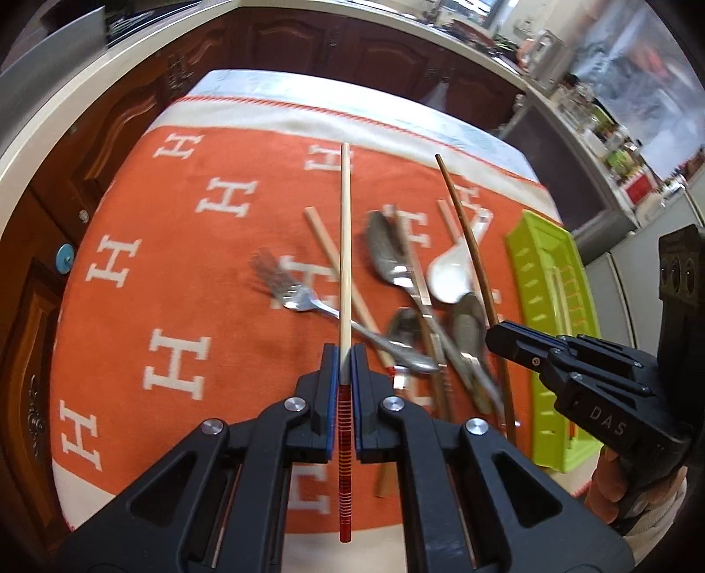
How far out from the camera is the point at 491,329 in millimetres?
150

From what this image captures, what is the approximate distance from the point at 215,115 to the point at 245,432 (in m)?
0.346

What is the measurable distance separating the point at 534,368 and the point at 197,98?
18.26 inches

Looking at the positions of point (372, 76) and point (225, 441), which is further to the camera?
point (372, 76)

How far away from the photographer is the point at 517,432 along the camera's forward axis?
193 mm

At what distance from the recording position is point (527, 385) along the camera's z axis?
0.720ft

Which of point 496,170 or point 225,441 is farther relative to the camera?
point 496,170

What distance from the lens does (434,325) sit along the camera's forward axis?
0.215 m

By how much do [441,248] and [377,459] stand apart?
22.7 centimetres

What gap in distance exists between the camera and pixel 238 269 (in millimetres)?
197

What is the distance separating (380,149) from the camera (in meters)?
0.306

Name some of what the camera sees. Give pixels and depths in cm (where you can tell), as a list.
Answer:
- dark chopstick (463, 221)
- orange cloth (146, 282): 17.0 cm
- pale chopstick (345, 247): 14.4 cm

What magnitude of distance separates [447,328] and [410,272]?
0.193 feet

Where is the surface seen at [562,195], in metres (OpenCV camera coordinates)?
(0.692, -0.259, 0.634)

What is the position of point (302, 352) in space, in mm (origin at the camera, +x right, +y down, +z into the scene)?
(-30, 53, 184)

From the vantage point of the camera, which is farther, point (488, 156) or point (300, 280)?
point (488, 156)

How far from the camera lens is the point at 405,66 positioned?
2.344 ft

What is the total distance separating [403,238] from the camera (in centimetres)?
25.0
